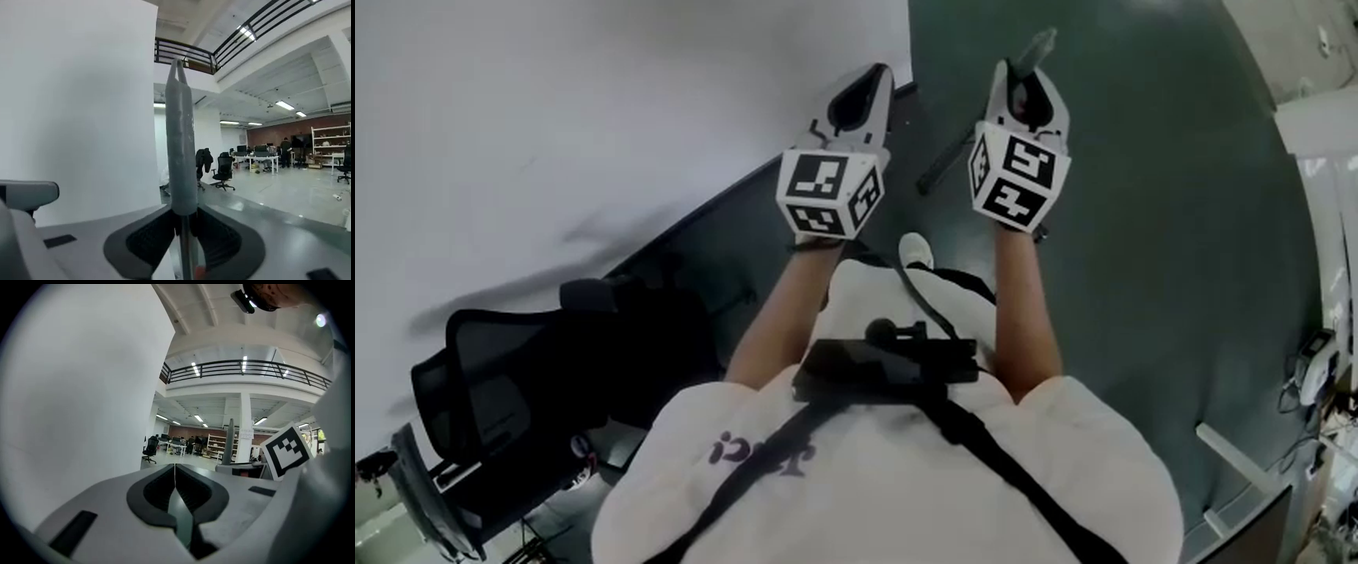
what is distance of the point at (117, 161) to the camera
Answer: 35 cm
Tell me how far into the scene the point at (224, 95) sits, measured from the camera.
Answer: 246 cm
The point at (196, 133) — depth?
Answer: 348 cm
